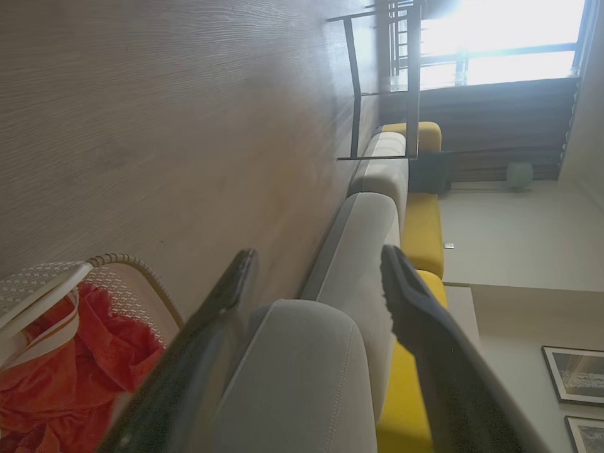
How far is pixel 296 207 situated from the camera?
1.242 metres

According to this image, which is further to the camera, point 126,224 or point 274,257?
point 274,257

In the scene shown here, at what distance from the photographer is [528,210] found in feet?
9.902

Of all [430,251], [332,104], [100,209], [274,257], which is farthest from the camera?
[430,251]

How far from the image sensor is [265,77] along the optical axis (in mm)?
1005

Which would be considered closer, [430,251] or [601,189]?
[430,251]

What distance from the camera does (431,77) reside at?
10.107 ft

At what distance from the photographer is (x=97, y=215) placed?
506 mm

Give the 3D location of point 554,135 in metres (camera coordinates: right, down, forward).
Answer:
(2.714, -0.978, 3.020)

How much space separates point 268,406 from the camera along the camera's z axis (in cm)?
59.7

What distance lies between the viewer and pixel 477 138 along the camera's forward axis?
3.257 metres

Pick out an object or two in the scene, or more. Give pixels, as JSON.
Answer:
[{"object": "dark-framed table", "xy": [382, 82]}]

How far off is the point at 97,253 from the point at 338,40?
1.806 metres

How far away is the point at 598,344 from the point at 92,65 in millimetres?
3413

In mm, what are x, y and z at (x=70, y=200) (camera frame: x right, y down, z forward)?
(-336, -38, 467)

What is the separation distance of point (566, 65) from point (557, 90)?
0.236m

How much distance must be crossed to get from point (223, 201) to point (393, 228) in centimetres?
99.7

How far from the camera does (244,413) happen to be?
0.591 meters
